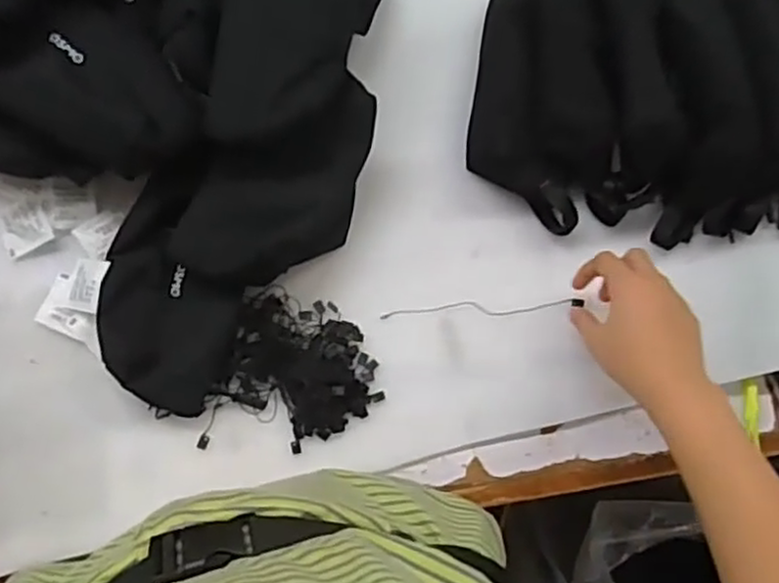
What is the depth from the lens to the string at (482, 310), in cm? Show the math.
Edge pixels: (384, 313), (583, 305)
Actual span across the view: about 16.5 cm
Span in the image = sqrt((583 - 384)^2 + (313 - 305)^2) = 199 px
Focal length: about 710 px
Depth = focal length * actual span / span in the image = 710 * 16.5 / 199 = 58.9 cm
